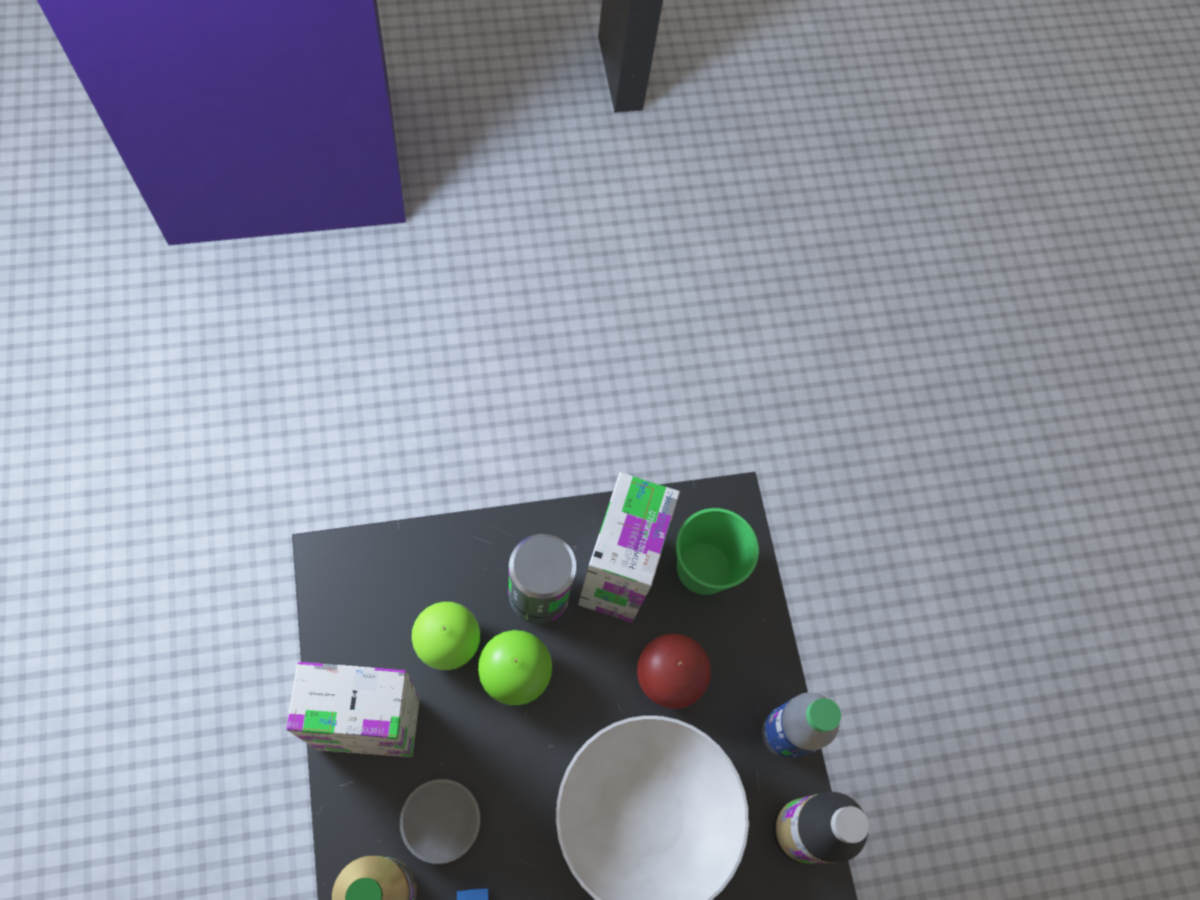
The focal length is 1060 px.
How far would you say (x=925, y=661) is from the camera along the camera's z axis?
189.6cm

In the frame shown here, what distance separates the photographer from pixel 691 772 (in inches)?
42.65

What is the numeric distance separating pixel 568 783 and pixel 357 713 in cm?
23.8

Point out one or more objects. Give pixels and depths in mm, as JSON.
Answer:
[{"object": "bowl", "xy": [652, 813], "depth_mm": 1072}]

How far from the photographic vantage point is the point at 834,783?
180.3 cm

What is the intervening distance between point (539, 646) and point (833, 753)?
94.0 centimetres

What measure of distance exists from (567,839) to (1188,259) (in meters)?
1.965

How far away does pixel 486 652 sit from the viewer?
3.506 feet

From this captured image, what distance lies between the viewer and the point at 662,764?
3.572 feet

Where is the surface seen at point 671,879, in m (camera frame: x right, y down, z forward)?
(0.071, 0.425, 1.044)

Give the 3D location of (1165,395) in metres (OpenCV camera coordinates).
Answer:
(1.149, -0.111, 2.143)

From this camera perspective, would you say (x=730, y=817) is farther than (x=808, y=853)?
Yes

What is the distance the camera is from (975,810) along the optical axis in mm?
1806

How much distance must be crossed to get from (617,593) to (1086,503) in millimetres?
1347

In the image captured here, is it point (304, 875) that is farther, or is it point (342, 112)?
point (342, 112)

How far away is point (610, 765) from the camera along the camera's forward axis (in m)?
1.079

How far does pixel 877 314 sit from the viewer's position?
2156 millimetres
